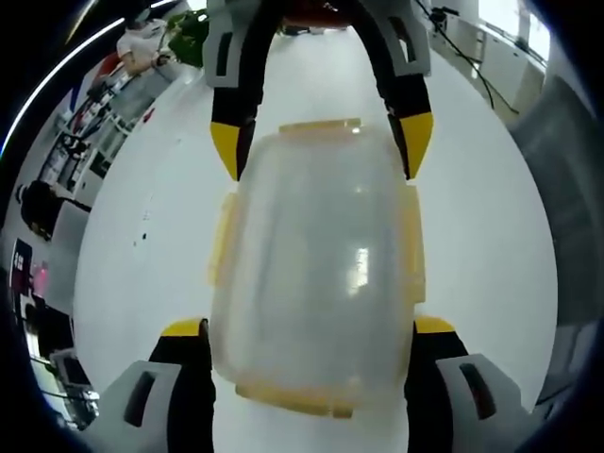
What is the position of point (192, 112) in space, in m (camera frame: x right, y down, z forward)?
(-0.273, -0.274, 0.364)

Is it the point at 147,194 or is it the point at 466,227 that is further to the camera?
the point at 147,194

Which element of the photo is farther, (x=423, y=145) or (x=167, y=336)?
(x=423, y=145)

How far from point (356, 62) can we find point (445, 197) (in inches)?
13.22

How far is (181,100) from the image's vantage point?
45.1 cm

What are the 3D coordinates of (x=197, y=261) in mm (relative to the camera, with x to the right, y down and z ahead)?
(-123, 39, 200)

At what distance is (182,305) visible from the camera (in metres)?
0.184

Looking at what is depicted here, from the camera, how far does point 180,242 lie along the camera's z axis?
21.6 centimetres

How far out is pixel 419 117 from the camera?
86 millimetres

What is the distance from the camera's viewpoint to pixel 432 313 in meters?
0.131

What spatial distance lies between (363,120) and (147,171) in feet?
1.414

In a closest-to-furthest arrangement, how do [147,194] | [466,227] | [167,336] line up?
[167,336] < [466,227] < [147,194]

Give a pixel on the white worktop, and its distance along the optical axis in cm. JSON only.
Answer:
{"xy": [142, 255], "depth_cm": 23.0}

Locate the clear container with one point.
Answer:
[316, 274]

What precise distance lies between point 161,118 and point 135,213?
1.278 feet

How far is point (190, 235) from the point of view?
0.710 ft

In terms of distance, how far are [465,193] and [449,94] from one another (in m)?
0.211

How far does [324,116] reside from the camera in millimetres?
240

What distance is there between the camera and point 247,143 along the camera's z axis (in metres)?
0.119
